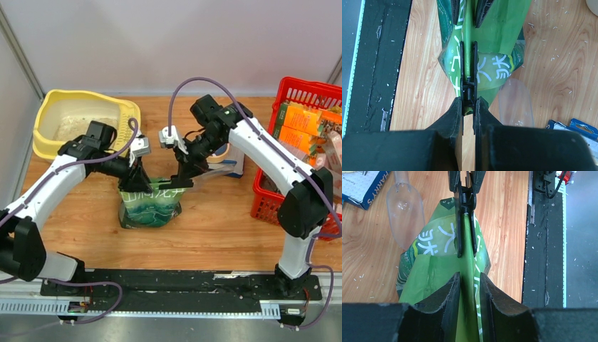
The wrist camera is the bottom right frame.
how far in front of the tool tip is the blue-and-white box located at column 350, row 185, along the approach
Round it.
I'd say 7 in.

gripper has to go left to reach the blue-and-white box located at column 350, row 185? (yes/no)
yes

